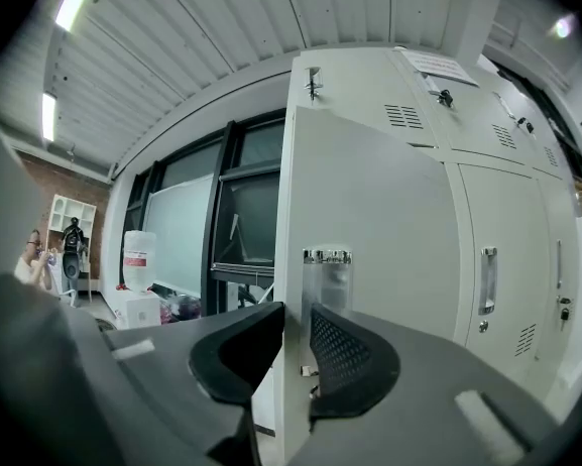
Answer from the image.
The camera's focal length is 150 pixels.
<question>Does the gap between the lens and the door at (380,233) exceed 5 centimetres? (Y/N)</question>
<answer>Y</answer>
<question>Which of the surface at (256,254) or the surface at (189,211) is the shorter distance from the camera?</question>
<answer>the surface at (256,254)</answer>
<question>how far away is the door at (380,233) from the surface at (199,189)
[cm] A rough figure will do. Say it as you would aloud.</question>
<answer>one hundred eighty centimetres</answer>
<question>Less than 300 centimetres from the camera: is that where the surface at (187,127) is? (Y/N)</question>
<answer>Y</answer>
<question>How far does the camera sit from the surface at (199,189) (cm)? A rough figure will do. Say it as you would aloud.</question>
<answer>one hundred forty-nine centimetres</answer>
<question>Camera distance of the surface at (221,263) (cm)? A rough figure will do. Say it as you would aloud.</question>
<answer>one hundred thirteen centimetres</answer>
